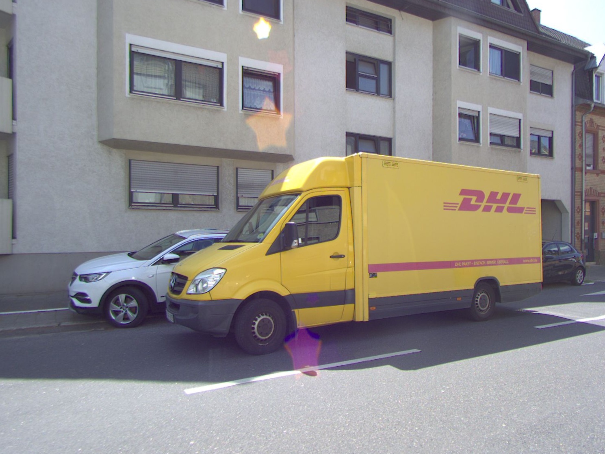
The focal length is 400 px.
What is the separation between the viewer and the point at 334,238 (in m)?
5.73

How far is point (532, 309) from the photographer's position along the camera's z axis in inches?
313

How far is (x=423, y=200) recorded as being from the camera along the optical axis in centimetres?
652

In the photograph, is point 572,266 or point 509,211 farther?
point 572,266

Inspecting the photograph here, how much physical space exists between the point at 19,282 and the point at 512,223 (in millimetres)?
11110

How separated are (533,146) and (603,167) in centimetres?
520

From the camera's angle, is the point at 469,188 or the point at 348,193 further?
the point at 469,188

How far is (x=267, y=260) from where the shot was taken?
5196 mm

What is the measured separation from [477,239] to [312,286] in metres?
3.44

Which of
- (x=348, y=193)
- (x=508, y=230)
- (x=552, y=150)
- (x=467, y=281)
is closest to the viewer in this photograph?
(x=348, y=193)

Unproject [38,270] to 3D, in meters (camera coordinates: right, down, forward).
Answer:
(-6.49, 1.04, 9.83)

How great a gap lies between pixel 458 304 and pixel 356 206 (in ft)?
8.62

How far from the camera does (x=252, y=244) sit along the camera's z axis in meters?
5.23

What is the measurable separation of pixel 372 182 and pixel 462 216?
6.75ft

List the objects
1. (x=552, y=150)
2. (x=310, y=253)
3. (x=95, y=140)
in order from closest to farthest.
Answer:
1. (x=310, y=253)
2. (x=95, y=140)
3. (x=552, y=150)

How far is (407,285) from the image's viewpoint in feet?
20.7

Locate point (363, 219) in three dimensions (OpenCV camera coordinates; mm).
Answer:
(910, -111, 5919)

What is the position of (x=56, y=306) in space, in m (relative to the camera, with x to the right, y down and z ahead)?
(-5.05, 1.57, 8.21)

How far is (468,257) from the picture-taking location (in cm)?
697

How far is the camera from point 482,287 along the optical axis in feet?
23.8

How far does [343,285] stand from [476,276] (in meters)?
2.86

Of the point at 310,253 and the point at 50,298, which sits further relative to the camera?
the point at 50,298

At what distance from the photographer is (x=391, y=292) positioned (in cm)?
608
